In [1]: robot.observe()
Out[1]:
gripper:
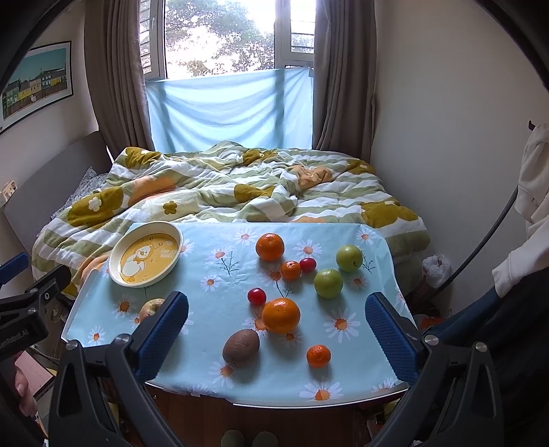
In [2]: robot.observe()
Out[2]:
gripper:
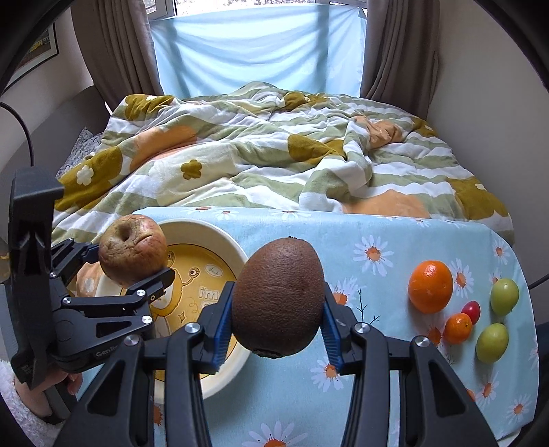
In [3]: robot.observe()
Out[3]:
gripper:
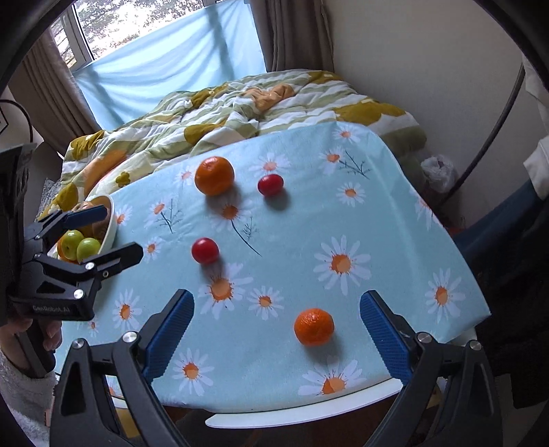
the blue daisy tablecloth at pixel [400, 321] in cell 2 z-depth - 18.5 cm
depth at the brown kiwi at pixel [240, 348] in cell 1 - 26.5 cm
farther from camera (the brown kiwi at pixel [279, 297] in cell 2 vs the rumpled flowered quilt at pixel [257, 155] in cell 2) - the rumpled flowered quilt
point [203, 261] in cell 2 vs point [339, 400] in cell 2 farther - point [203, 261] in cell 2
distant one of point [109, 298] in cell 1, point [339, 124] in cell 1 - point [339, 124] in cell 1
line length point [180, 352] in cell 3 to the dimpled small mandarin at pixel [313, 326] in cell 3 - 15.1 cm
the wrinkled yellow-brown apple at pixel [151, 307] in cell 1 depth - 28.0 cm
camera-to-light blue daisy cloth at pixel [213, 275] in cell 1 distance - 40.4 cm
